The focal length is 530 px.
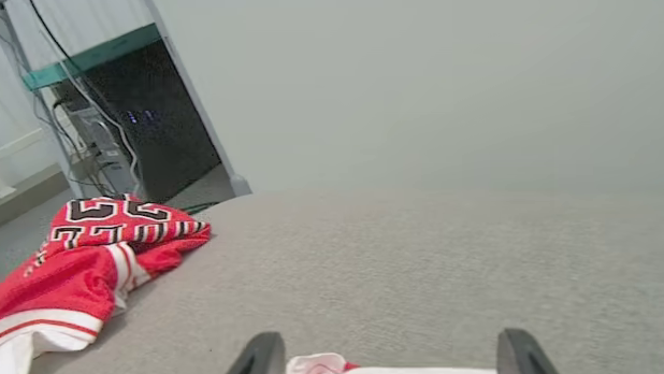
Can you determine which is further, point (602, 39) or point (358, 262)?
point (602, 39)

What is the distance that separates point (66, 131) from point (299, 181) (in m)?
0.953

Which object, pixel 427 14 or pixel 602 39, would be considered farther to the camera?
pixel 427 14

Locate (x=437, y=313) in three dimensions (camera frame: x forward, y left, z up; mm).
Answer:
(274, -56, -67)

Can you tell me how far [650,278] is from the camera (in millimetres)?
247

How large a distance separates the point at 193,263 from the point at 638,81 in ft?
1.519

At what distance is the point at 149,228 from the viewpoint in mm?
467

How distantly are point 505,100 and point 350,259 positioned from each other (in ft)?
1.194

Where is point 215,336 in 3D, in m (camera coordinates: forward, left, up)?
(0.328, 0.072, -0.093)

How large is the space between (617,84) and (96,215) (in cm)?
52.0

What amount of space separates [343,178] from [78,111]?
3.174 ft

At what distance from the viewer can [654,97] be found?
0.524 metres

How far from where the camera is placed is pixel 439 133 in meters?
0.714

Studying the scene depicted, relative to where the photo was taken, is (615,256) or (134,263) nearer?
(615,256)

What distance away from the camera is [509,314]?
254 mm

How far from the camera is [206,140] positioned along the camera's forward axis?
172.4 centimetres

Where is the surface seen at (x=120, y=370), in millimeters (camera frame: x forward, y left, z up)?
(337, 133, -116)

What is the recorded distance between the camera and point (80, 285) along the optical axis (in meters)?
0.396

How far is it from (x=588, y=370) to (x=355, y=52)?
59.6 centimetres

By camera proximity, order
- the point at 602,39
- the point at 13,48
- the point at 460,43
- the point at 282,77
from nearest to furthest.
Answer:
1. the point at 602,39
2. the point at 460,43
3. the point at 282,77
4. the point at 13,48

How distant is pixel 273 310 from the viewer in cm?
33.3

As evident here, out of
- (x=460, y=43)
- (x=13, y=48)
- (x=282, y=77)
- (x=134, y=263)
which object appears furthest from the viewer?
(x=13, y=48)

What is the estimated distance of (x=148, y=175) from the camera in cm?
156.2
